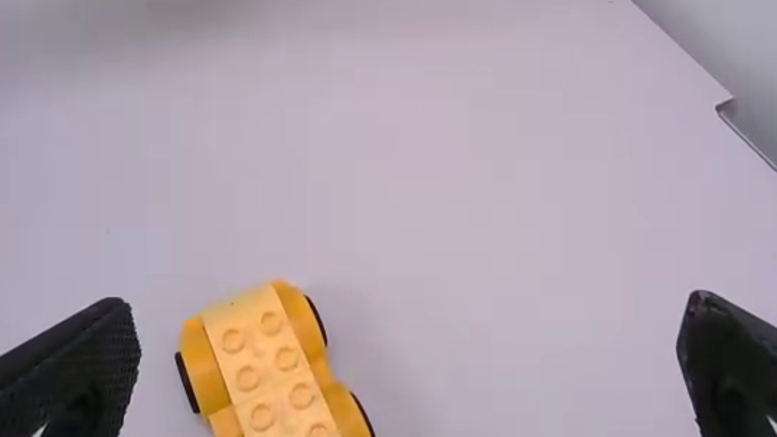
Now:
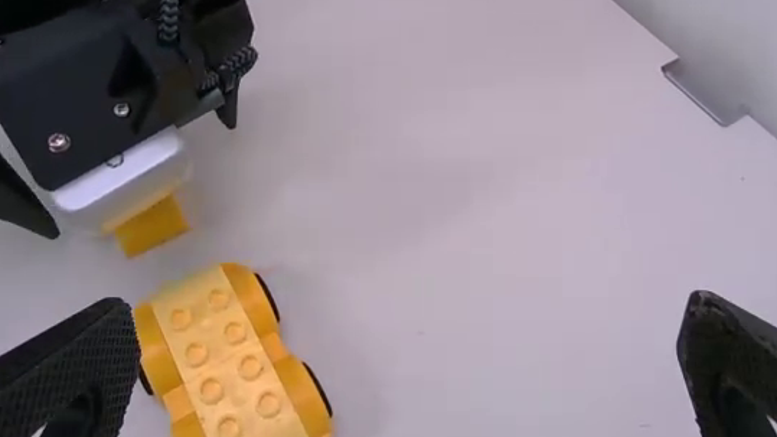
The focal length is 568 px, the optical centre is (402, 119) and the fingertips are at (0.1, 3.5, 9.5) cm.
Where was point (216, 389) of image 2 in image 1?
[266, 416]
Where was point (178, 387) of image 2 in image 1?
[225, 408]
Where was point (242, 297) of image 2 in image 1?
[294, 321]
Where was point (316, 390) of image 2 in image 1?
[363, 421]
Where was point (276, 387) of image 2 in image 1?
[326, 418]
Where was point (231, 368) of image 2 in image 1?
[282, 395]
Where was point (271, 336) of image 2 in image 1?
[320, 362]
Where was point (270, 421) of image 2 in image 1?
out of view
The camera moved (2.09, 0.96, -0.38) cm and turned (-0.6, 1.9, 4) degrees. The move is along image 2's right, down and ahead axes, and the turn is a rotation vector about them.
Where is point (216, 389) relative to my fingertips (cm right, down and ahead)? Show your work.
In image 1: (266, 416)
Lens distortion: small
Without the rotation = (266, 416) rotated by (0.6, -1.9, -4) degrees = (268, 420)
Shift in x = 268 - 216 = 52 px
Pixels from centre = 268 - 402 = -134 px
Depth = (focal length × move right - pixels from centre × move ahead) / shift = (568 × 2.09 - (-134) × (-0.38)) / 52 = (1187.12 - 50.92) / 52 = 1136.2 / 52 = 21.9 cm
Right of the camera ≈ -7.3 cm
Down from the camera ≈ 10.5 cm
Offset = (right, down, depth) - fingertips = (-7.3, 10.5, 21.9) - (0.1, 3.5, 9.5) = (-7.4, 7.0, 12.4) cm
Between the fingers? no
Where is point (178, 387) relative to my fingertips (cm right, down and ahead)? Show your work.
In image 1: (225, 408)
Lens distortion: small
Without the rotation = (225, 408) rotated by (0.6, -1.9, -4) degrees = (226, 416)
Shift in x = 226 - 178 = 48 px
Pixels from centre = 226 - 402 = -176 px
Depth = (focal length × move right - pixels from centre × move ahead) / shift = (568 × 2.09 - (-176) × (-0.38)) / 48 = (1187.12 - 66.88) / 48 = 1120.24 / 48 = 23.3 cm
Right of the camera ≈ -9.3 cm
Down from the camera ≈ 11.1 cm
Offset = (right, down, depth) - fingertips = (-9.3, 11.1, 23.3) - (0.1, 3.5, 9.5) = (-9.4, 7.6, 13.8) cm
Between the fingers? no
